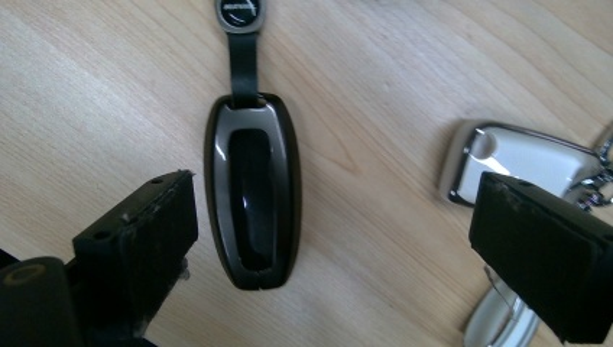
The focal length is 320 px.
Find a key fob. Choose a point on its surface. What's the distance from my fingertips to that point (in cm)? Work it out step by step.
Where the fingertips would meet: pixel (330, 191), depth ≈ 11.2 cm
Key fob: pixel (252, 162), depth ≈ 13.0 cm
Ahead = object depth − fingertip depth = 13.0 − 11.2 = 1.8 cm
Right of the fingertips ≈ -3.1 cm
Down from the fingertips ≈ -1.1 cm
Distance = √(ahead² + right² + down²) = √(1.8² + (-3.1)² + (-1.1)²) = 3.7 cm
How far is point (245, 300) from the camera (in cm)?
15.8
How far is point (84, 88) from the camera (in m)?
0.13
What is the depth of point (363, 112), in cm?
14.5
